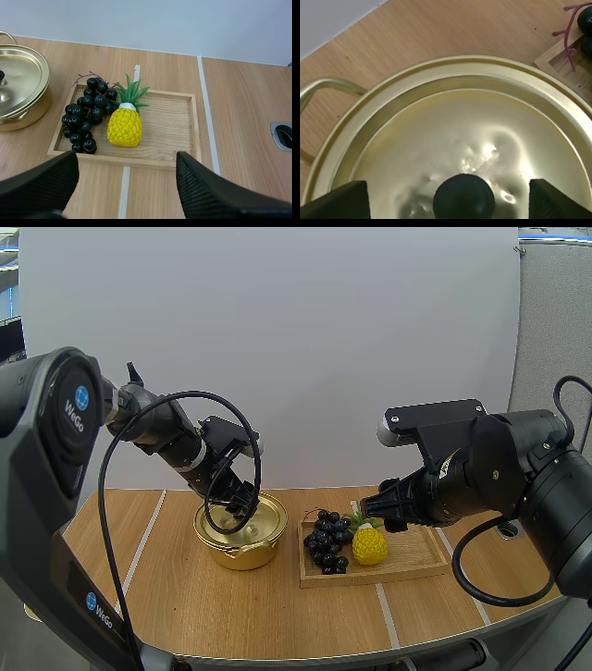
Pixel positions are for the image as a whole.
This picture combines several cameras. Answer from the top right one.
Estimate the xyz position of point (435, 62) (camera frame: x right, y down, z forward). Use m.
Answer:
(-0.006, -0.027, 0.168)

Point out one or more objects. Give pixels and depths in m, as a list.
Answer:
- shiny gold metal lid [488, 122]: 0.157 m

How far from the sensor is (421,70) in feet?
0.555

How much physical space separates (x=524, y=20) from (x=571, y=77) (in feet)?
0.234

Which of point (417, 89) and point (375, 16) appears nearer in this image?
point (417, 89)

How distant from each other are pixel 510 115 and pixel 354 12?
19.9cm

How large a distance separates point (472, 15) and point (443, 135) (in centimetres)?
15.1

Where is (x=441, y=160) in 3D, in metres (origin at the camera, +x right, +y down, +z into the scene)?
(-0.002, 0.027, 0.151)

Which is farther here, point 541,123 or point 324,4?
point 324,4

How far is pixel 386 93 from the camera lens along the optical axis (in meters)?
0.166

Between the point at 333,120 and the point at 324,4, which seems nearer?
the point at 333,120

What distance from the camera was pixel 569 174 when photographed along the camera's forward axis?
0.141 metres

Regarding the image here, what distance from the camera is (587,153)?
0.468 ft

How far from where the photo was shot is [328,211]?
0.089 meters

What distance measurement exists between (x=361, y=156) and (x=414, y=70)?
5.7 cm

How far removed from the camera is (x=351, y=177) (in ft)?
0.525

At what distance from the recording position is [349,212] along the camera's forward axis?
0.102 meters

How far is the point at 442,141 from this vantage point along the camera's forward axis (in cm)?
15.5
